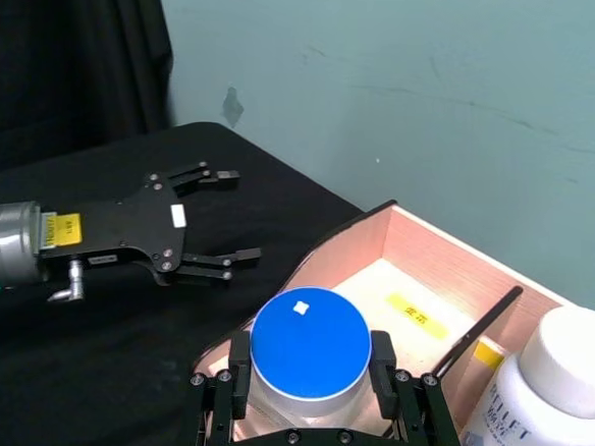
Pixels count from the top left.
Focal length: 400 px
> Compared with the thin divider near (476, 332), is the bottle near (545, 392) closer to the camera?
Yep.
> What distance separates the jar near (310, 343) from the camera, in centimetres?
15.2 centimetres.
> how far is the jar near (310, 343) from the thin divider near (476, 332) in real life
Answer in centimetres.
12.4 centimetres.
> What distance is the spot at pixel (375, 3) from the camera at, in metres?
0.428 metres.
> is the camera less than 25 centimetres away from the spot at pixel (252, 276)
Nope.
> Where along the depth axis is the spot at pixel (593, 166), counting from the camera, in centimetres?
33.1 centimetres.
